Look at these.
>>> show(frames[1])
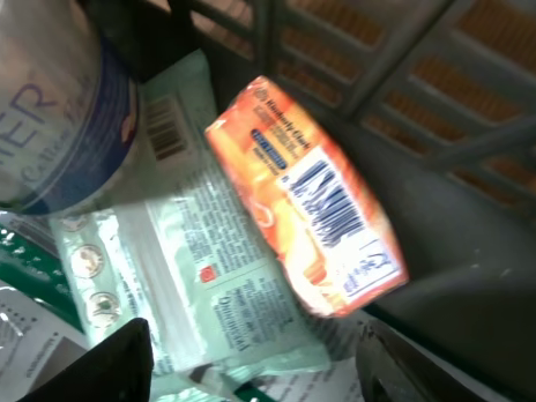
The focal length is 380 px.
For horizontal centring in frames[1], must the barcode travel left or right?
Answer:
right
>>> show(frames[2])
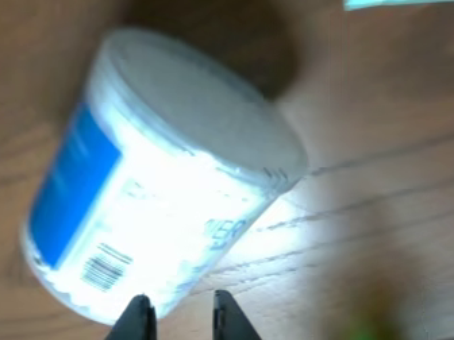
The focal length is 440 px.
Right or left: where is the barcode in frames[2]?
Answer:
left
